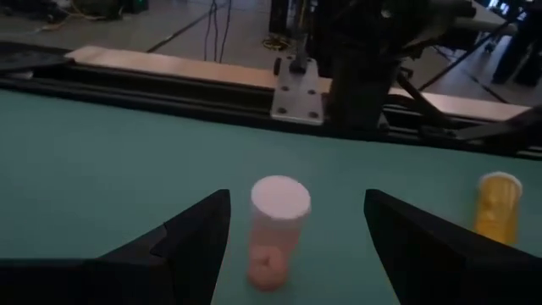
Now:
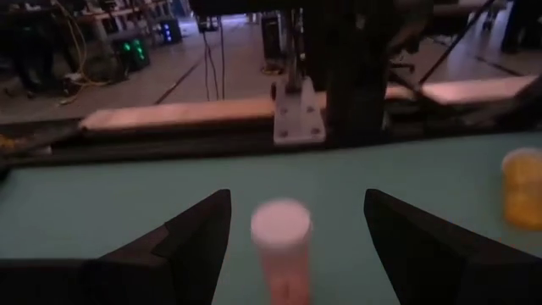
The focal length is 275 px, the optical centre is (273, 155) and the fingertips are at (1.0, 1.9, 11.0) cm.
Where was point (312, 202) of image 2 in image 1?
[301, 180]
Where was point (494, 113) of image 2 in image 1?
[484, 134]
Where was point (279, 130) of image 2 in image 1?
[277, 106]
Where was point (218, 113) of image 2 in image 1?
[215, 76]
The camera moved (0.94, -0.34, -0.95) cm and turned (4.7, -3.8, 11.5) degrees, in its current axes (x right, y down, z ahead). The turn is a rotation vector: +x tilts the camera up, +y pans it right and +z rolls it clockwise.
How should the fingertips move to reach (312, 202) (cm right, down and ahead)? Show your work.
In image 1: (301, 180)
Lens distortion: small
Corrected for the turn = (301, 180) rotated by (-4.7, 3.8, -11.5) degrees = (327, 195)
Shift in x = 327 - 312 = 15 px
Pixels from centre = 327 - 273 = 54 px
Depth = (focal length × move right - pixels from centre × move ahead) / shift = (275 × 0.94 - 54 × (-0.95)) / 15 = (258.5 - (-51.3)) / 15 = 309.8 / 15 = 20.7 cm
Right of the camera = (x - centre x) × depth / focal length = (312 - 273) × 20.7 / 275 = 2.9 cm
Down from the camera = (y - centre y) × depth / focal length = (202 - 155) × 20.7 / 275 = 3.5 cm
Offset = (right, down, depth) - fingertips = (2.9, 3.5, 20.7) - (1.0, 1.9, 11.0) = (1.9, 1.6, 9.7) cm
Between the fingers? no
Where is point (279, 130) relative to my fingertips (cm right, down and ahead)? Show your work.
In image 1: (277, 106)
Lens distortion: small
Corrected for the turn = (277, 106) rotated by (-4.7, 3.8, -11.5) degrees = (287, 127)
Shift in x = 287 - 279 = 8 px, too small to triangulate
Estimated depth ≈ 27.9 cm
Right of the camera = (x - centre x) × depth / focal length = (279 - 273) × 27.9 / 275 = 0.6 cm
Down from the camera = (y - centre y) × depth / focal length = (130 - 155) × 27.9 / 275 = -2.5 cm
Offset = (right, down, depth) - fingertips = (0.6, -2.5, 27.9) - (1.0, 1.9, 11.0) = (-0.4, -4.4, 16.9) cm
Between the fingers? no
